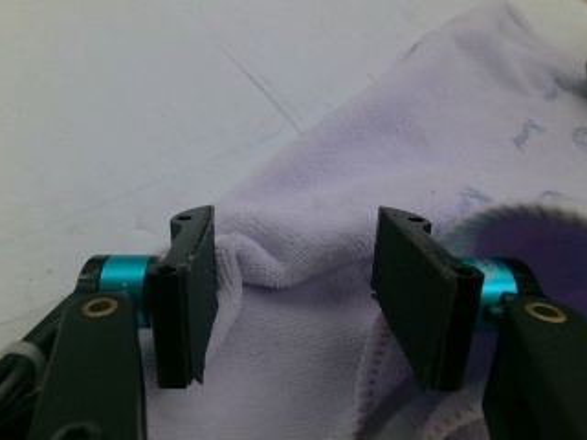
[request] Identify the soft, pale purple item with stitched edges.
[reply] It is a cloth that looks like a towel.
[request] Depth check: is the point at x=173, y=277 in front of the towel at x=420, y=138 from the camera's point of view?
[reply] Yes
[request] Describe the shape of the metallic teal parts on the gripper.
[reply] They are cylindrical.
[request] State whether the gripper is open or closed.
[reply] Open
